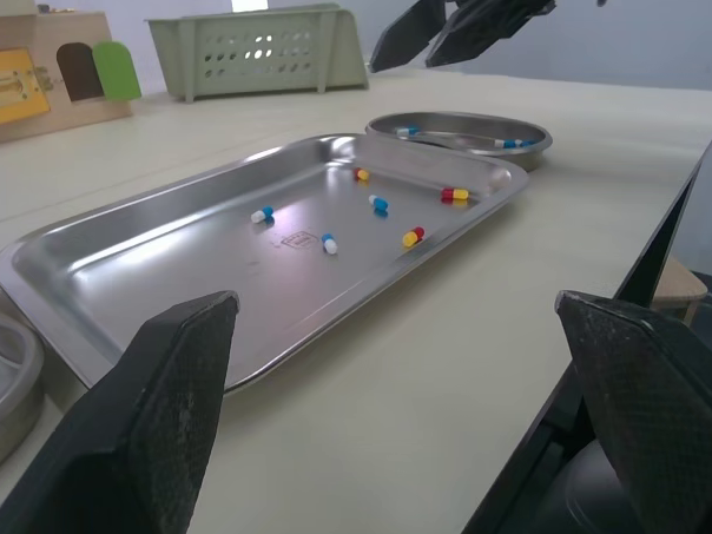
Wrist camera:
If you measured from the camera, how much farther would the point at (110, 98) be than the point at (624, 472)?
A) 57.1 centimetres
B) 104.1 centimetres
A
which is nearer, the point at (411, 185) or the point at (218, 281)
A) the point at (218, 281)
B) the point at (411, 185)
A
What's the distance from my viewpoint to the point at (341, 421)?
A) 18.0 centimetres
B) 37.3 centimetres
C) 25.9 centimetres
A
Depth reading at the point at (440, 375)?
A) 19.9 centimetres
B) 9.7 centimetres
C) 4.7 centimetres
D) 41.1 centimetres
A
Estimate the distance from the camera to the point at (428, 360).
A) 4.7 centimetres
B) 20.8 centimetres
C) 9.9 centimetres
B
What's the spatial distance between the point at (411, 185) and the point at (341, 421)?
A) 56.5 centimetres
B) 37.0 centimetres
C) 86.3 centimetres
D) 24.3 centimetres
D
How long would a straight line from the point at (110, 98) to the point at (440, 375) be?
A) 65.3 centimetres
B) 11.7 centimetres
C) 36.8 centimetres
D) 20.7 centimetres
A
